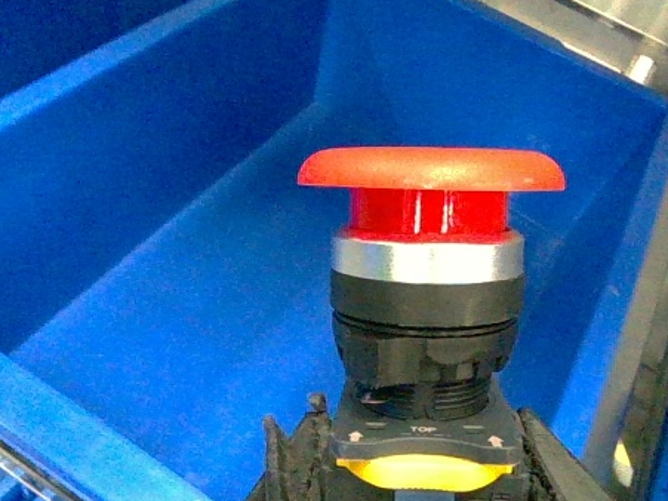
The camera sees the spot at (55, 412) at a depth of 0.201 metres.
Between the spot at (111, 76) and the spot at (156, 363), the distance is 0.186 metres.
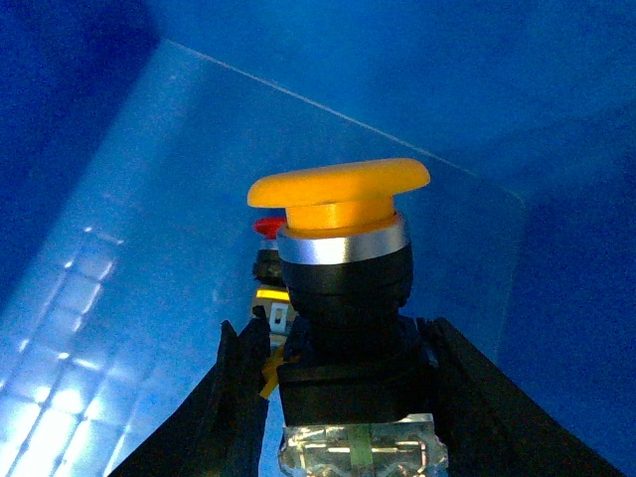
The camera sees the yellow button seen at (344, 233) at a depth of 0.079 metres.
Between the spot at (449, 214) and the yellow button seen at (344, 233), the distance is 0.223 metres.
